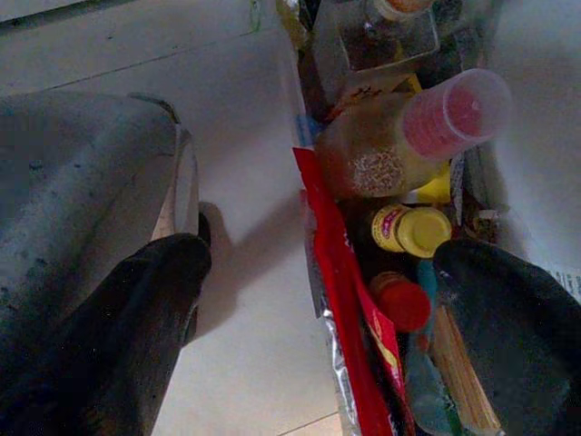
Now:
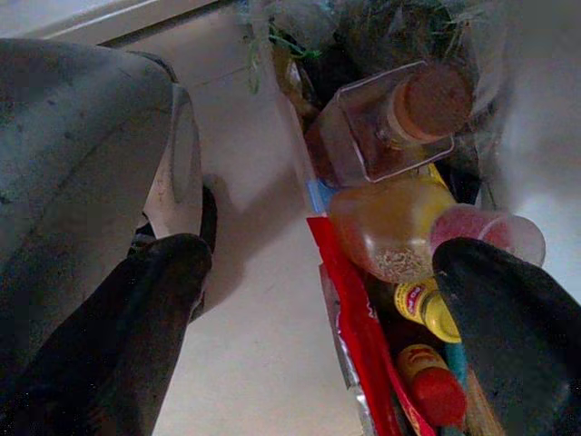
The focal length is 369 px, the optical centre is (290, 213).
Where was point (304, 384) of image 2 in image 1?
[289, 352]
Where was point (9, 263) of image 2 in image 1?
on the gripper
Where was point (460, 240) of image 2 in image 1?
on the gripper
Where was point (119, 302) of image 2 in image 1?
on the gripper
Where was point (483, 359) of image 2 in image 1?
on the gripper
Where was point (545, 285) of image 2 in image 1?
on the gripper
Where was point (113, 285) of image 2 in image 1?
on the gripper
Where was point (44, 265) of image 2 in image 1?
on the gripper
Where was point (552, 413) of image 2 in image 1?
on the gripper
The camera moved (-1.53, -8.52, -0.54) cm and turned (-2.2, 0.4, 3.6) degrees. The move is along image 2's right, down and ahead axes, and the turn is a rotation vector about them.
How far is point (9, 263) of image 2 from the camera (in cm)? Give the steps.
Same point in image 1: it moves with the camera, so can't triangulate
Depth ≈ 7.6 cm
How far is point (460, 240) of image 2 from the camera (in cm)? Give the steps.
Same point in image 1: it moves with the camera, so can't triangulate
Depth ≈ 9.6 cm
